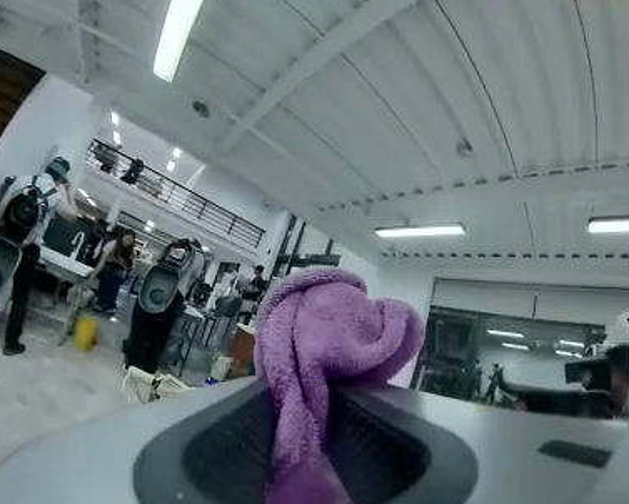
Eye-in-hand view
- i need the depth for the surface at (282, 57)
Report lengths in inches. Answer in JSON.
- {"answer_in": 65.5}
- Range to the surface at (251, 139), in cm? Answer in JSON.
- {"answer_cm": 280.3}
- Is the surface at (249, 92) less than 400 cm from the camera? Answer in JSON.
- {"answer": true}
